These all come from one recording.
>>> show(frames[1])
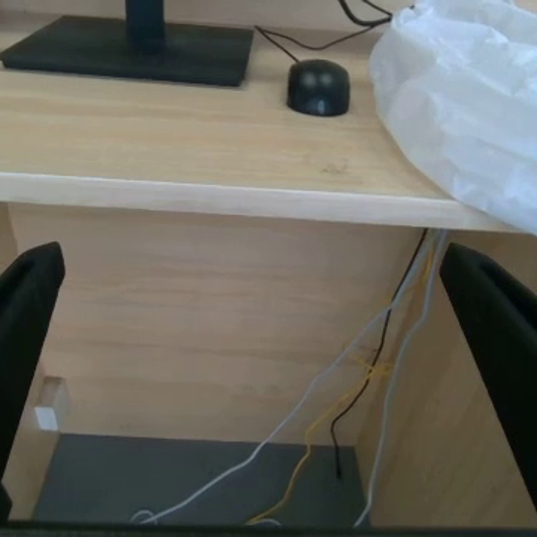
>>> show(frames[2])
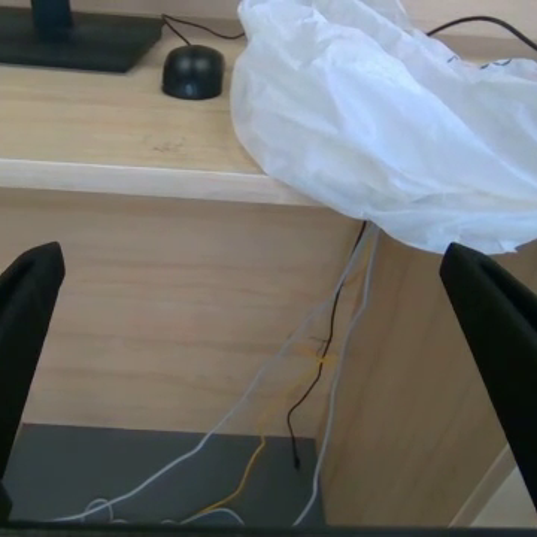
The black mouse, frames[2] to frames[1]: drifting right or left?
Right.
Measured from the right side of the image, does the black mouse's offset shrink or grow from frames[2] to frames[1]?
Shrink.
